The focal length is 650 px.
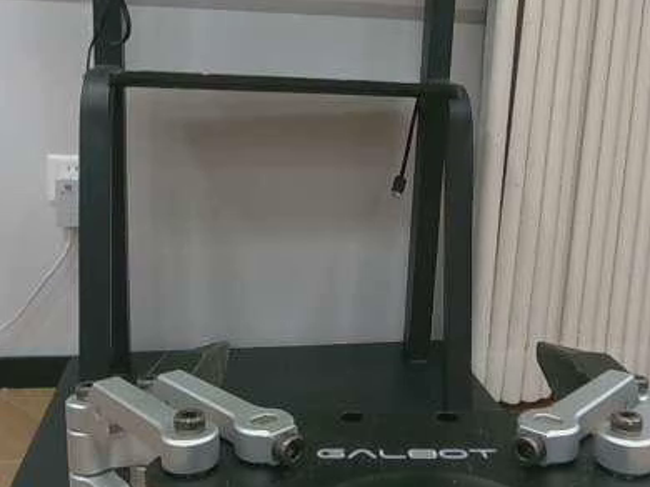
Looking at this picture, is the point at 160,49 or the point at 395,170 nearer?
the point at 160,49

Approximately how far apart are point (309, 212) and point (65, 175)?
0.43m

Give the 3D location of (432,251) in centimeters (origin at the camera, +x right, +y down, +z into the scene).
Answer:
(19.2, 1.3, 115.6)

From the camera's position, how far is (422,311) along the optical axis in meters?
1.19

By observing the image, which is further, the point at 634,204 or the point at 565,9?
the point at 634,204

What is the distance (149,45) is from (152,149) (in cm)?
18.0

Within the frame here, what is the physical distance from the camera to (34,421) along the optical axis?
45.50 inches

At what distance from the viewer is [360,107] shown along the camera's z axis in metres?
1.19

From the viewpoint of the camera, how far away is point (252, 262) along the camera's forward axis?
49.23 inches

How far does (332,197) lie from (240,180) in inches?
6.84

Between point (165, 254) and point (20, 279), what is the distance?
0.852ft

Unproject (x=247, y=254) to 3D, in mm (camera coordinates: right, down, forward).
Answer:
(-145, 20, 1245)

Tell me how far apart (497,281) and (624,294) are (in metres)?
0.25

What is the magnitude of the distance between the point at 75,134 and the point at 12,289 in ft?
1.01

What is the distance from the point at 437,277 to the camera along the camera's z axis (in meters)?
1.21

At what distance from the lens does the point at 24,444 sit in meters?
1.09

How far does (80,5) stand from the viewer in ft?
3.58

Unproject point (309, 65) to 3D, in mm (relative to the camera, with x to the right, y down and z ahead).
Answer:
(-28, -320, 1163)

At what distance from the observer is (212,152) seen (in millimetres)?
1185

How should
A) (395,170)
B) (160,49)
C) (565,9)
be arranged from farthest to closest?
(395,170) → (160,49) → (565,9)

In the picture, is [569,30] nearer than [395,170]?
Yes

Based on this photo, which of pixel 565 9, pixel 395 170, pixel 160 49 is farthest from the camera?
pixel 395 170

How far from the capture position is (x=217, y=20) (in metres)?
1.12
